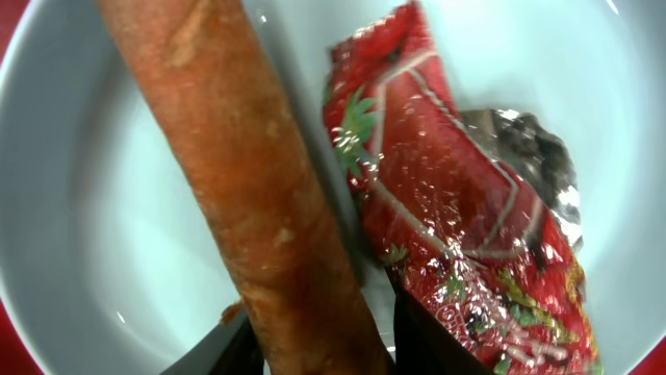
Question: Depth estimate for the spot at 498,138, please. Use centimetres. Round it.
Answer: Depth: 9cm.

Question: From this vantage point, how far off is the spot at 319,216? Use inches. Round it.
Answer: The camera is 3in from the spot at 319,216.

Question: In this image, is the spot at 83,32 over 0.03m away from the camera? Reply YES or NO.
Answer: YES

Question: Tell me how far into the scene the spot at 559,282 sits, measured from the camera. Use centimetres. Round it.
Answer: Depth: 10cm.

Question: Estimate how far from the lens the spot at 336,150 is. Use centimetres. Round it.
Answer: About 9cm from the camera.

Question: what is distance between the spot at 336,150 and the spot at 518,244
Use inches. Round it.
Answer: It comes to 2in.

